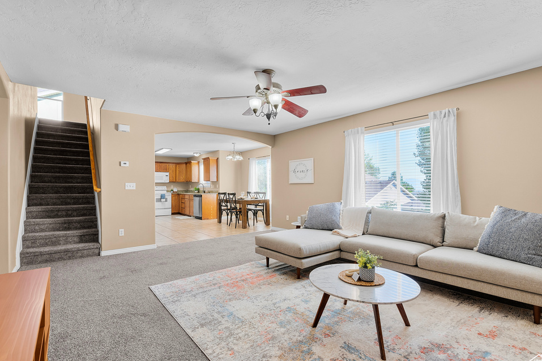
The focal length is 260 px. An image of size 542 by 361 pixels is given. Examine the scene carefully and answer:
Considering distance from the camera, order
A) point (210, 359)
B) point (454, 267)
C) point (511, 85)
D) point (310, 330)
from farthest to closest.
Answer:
point (511, 85), point (454, 267), point (310, 330), point (210, 359)

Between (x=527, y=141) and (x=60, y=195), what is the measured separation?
7.06 meters

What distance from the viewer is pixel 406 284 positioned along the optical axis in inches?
82.0

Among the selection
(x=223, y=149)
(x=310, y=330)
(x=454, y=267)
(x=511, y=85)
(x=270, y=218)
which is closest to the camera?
(x=310, y=330)

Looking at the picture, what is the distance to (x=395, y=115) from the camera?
4389mm

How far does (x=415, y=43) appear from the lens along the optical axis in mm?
2567

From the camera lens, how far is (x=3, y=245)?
2906mm

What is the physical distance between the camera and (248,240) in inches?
213

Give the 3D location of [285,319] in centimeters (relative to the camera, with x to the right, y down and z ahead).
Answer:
(12, 118, 221)

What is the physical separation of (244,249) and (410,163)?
3.09 metres

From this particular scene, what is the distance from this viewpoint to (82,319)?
221 cm

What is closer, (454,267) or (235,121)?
(454,267)

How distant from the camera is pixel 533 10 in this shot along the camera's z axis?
213cm

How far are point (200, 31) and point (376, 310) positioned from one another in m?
2.59

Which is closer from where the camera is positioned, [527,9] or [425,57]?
[527,9]

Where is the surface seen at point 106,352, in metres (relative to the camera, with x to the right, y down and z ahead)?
(-1.14, 1.19, 1.77)

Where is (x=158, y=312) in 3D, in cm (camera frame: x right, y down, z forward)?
(-103, 121, 235)

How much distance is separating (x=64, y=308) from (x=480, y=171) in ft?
16.2

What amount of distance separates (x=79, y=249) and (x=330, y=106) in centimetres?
472

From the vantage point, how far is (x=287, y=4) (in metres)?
1.96

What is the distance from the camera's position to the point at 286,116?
500 cm

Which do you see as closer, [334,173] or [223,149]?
[334,173]

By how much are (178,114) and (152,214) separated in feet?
6.31
